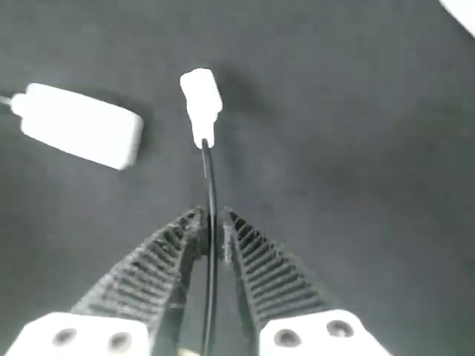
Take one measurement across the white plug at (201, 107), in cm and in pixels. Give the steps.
Real size ≈ 1.7 cm
Edge pixels: (187, 111), (222, 103)
Size in the image = sqrt((222 - 187)^2 + (111 - 103)^2) = 36 px
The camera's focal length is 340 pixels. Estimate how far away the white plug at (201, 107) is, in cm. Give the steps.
Depth = focal length * real size / size in the image = 340 * 1.7 / 36 = 16.1 cm
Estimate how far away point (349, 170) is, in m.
0.199
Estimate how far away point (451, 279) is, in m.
0.209
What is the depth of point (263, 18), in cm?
18.5
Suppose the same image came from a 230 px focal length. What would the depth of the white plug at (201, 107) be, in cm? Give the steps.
Depth = focal length * real size / size in the image = 230 * 1.7 / 36 = 10.9 cm
